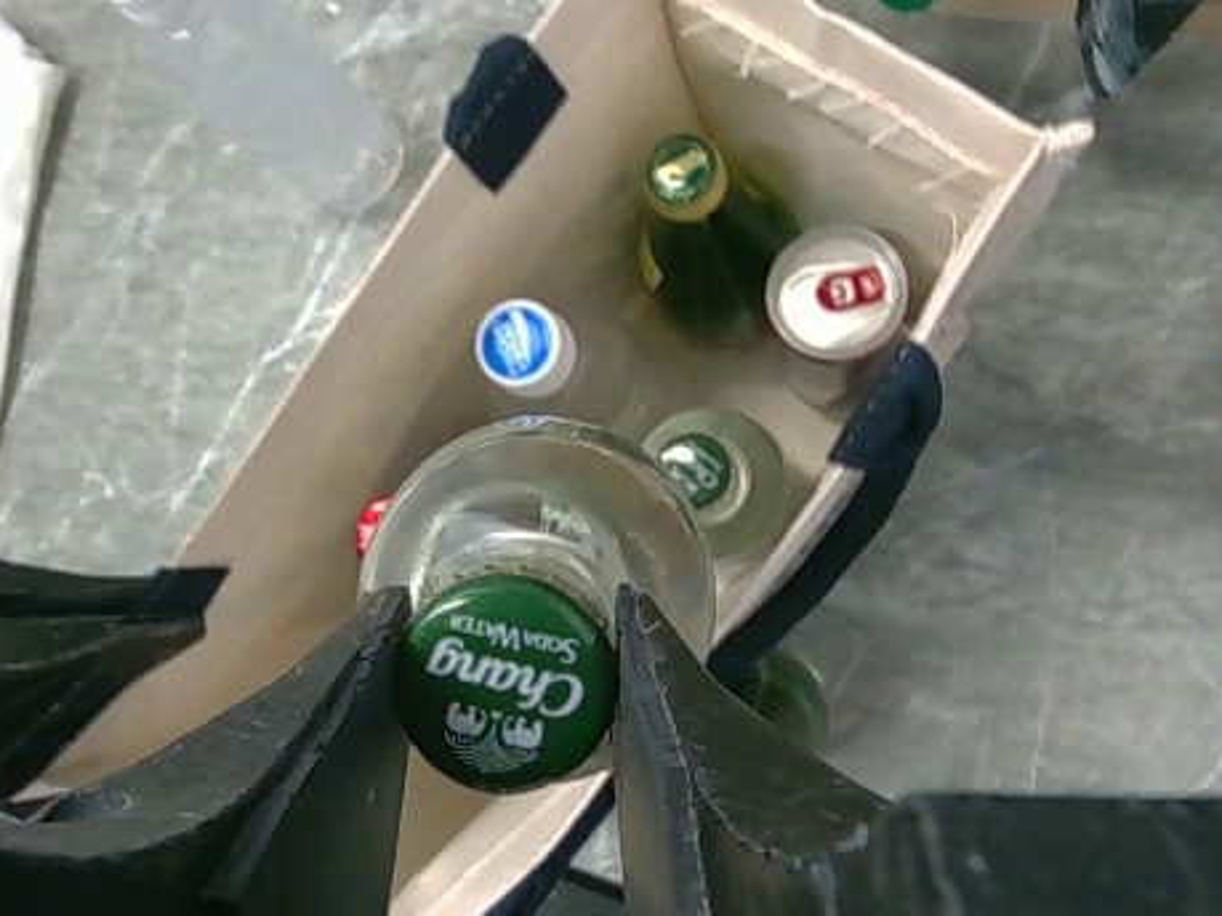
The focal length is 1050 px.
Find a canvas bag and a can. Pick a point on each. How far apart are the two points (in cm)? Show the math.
Canvas bag: pixel (672, 35), depth ≈ 34.3 cm
Can: pixel (837, 291), depth ≈ 39.8 cm
Offset across the image ≈ 10.1 cm
Depth offset = 39.8 - 34.3 = 5.5 cm
Straight-line distance = √(offset across the image² + depth offset²) = √(10.1² + 5.5²) = 11.5 cm
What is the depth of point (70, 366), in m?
0.645
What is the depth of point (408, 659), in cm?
11.6
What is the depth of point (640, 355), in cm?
40.6
